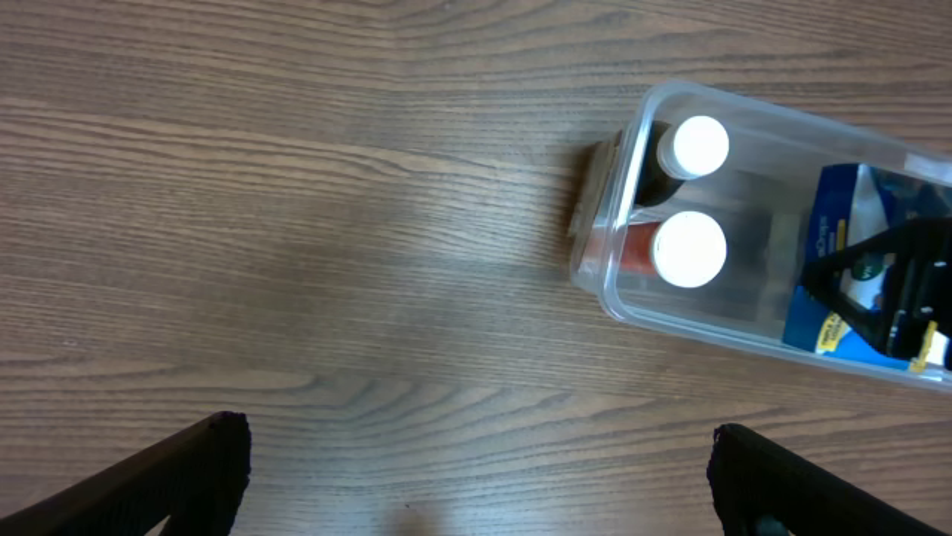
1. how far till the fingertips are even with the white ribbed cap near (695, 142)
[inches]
~6.7 inches
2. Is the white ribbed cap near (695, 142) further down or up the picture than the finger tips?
Up
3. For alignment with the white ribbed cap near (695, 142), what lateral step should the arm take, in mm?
Right: 107 millimeters
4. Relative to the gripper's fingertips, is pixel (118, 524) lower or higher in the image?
Lower
